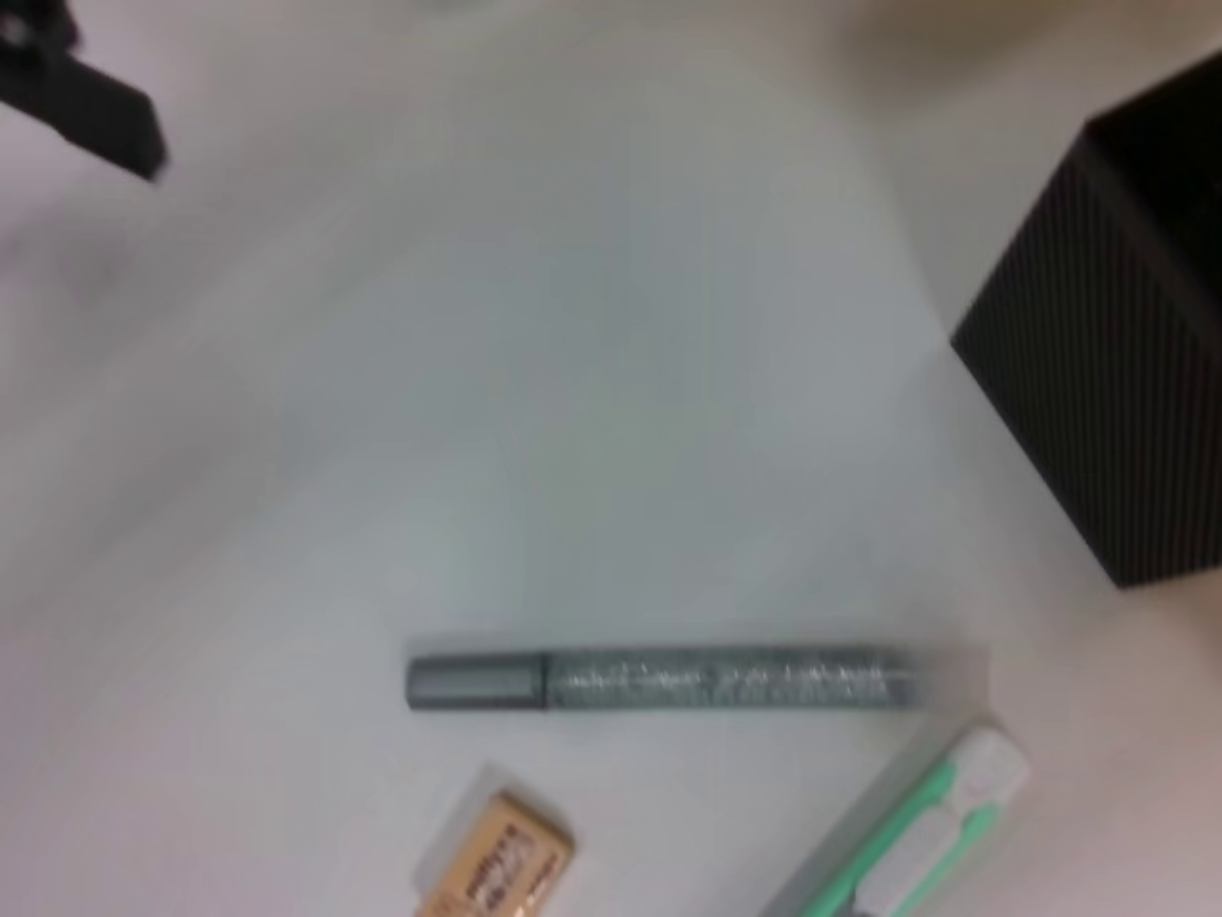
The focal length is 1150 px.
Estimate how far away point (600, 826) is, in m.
0.27
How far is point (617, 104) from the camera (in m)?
0.30
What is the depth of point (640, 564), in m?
0.28
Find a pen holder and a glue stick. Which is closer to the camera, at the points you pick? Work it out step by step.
Pen holder: at (1127, 402), depth: about 21.0 cm
Glue stick: at (671, 681), depth: about 26.1 cm
Comparison: 21.0 < 26.1
Closer: pen holder
